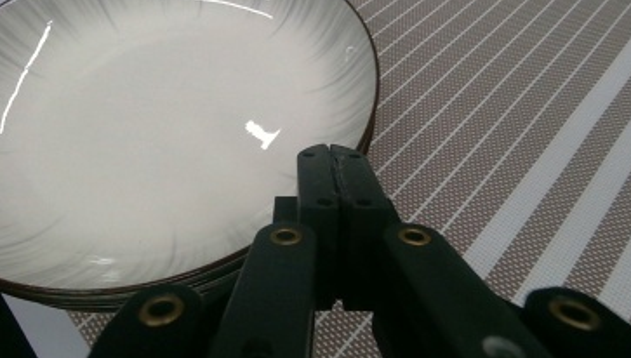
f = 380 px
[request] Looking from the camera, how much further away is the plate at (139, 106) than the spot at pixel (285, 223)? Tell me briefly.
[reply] The extra depth of the plate at (139, 106) over the spot at pixel (285, 223) is 4.4 in.
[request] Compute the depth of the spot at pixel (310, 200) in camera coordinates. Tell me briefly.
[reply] The camera is separated from the spot at pixel (310, 200) by 3.2 in.
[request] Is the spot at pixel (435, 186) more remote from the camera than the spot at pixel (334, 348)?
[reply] yes
